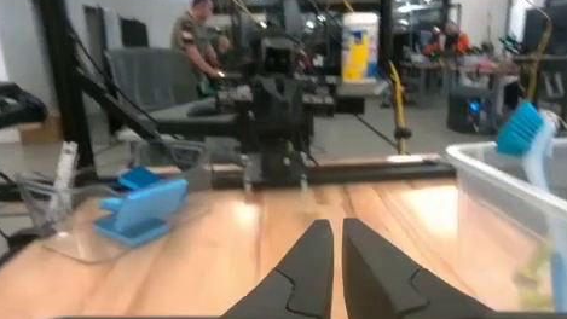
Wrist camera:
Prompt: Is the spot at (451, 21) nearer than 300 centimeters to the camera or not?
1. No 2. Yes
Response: 1. No

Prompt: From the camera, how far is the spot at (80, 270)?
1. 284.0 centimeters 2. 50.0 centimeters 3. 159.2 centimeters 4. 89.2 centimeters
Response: 2. 50.0 centimeters

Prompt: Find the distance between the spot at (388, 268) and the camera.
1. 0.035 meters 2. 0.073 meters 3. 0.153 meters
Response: 2. 0.073 meters

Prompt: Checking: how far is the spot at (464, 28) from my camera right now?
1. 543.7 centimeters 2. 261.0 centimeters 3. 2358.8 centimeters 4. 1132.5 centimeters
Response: 1. 543.7 centimeters

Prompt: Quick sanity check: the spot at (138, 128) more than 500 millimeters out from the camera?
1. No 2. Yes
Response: 2. Yes

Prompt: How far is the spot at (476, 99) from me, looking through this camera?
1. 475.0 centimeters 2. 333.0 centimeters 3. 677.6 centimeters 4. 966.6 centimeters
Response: 1. 475.0 centimeters

